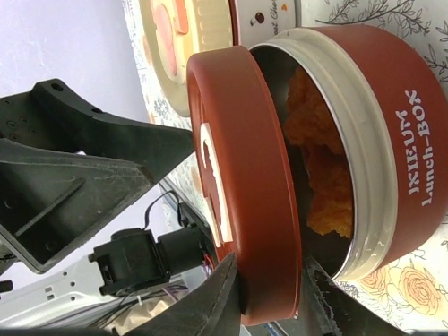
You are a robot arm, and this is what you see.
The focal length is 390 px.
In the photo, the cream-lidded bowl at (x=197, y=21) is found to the left of the gripper.
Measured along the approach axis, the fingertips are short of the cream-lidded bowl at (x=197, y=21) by 4.6 in.
